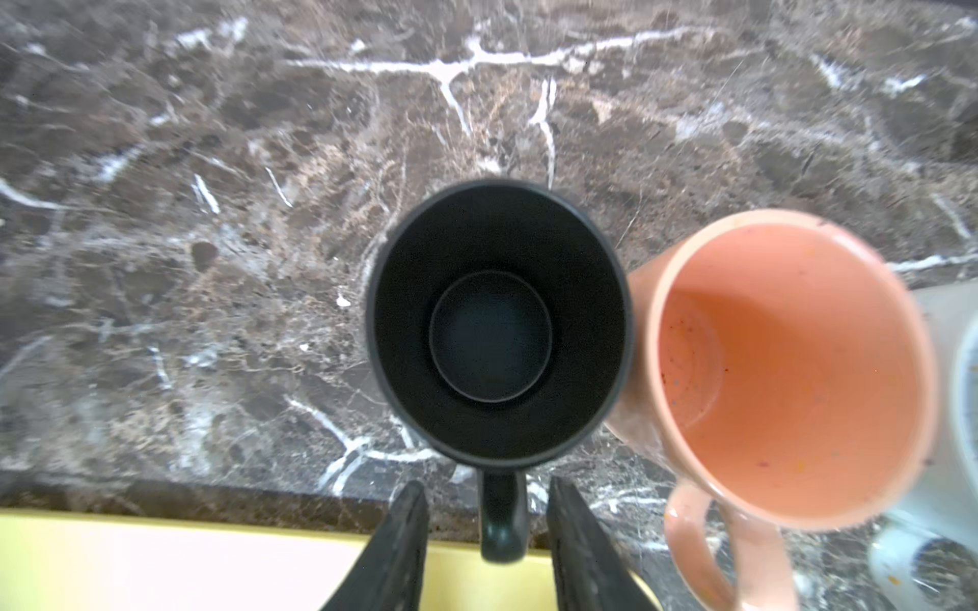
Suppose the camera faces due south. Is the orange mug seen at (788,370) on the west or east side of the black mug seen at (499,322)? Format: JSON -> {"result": "west"}
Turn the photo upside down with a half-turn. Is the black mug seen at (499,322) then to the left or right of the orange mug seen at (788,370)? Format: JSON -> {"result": "right"}
